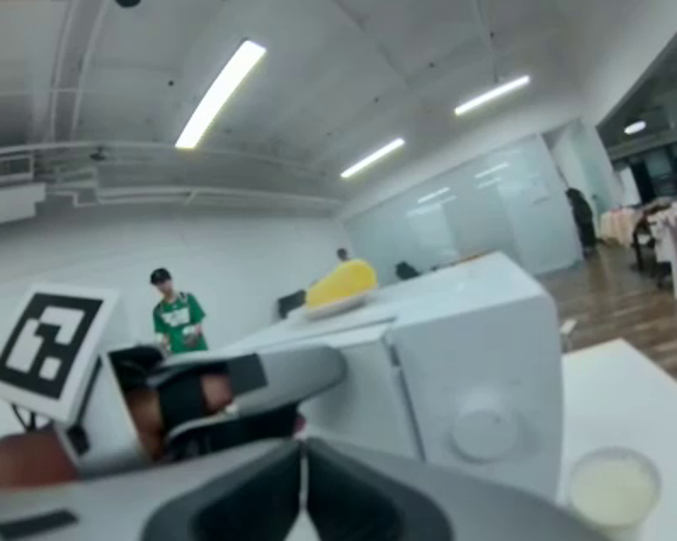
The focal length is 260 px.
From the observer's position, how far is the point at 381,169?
17.958 ft

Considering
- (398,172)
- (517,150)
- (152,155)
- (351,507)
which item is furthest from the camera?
(398,172)

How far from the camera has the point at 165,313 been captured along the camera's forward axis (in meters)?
2.269

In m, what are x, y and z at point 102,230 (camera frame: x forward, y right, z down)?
(2.324, -2.725, -0.600)

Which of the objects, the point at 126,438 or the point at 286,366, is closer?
the point at 126,438

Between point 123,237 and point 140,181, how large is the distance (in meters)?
0.789

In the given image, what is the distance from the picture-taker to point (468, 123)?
4.412 m

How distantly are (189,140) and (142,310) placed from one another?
6.302ft

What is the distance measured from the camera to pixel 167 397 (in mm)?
91

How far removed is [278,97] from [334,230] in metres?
3.326

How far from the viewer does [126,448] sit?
0.063m

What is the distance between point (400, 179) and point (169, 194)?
168.20 inches

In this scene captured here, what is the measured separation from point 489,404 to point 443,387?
29mm

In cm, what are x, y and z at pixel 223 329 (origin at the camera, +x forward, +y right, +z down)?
(317.2, -154.9, 76.7)

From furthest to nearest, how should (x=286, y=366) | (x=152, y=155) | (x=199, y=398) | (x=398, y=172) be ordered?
(x=398, y=172), (x=152, y=155), (x=286, y=366), (x=199, y=398)

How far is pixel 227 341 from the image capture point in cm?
314.8

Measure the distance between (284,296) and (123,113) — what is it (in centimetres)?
335.1

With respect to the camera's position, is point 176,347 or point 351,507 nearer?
point 351,507

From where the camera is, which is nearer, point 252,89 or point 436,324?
point 436,324

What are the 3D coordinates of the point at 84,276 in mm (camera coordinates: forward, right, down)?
(2008, -2717, -61)

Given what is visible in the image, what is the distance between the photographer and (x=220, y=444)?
0.103 meters

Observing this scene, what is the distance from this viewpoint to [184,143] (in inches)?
84.17

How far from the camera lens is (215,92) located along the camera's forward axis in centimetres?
177.1
